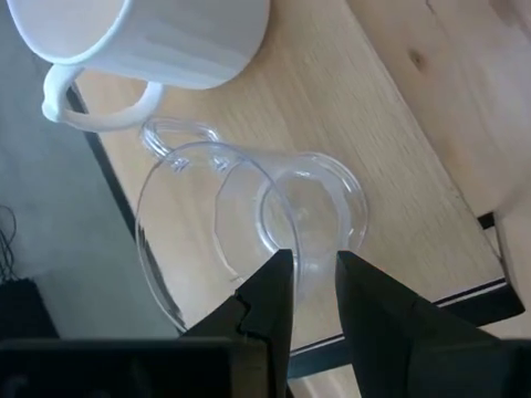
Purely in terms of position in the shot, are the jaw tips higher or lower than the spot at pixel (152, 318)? higher
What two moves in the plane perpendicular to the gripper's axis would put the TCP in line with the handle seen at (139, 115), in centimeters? 9.0 centimeters left and 3.3 centimeters up
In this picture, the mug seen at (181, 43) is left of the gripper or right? left
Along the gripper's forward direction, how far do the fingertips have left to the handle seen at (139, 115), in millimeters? 107 millimeters
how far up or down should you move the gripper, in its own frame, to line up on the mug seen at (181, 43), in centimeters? 6.7 centimeters up
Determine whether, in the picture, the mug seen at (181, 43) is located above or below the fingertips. above
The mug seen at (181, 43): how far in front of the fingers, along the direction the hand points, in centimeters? 6.4 centimeters
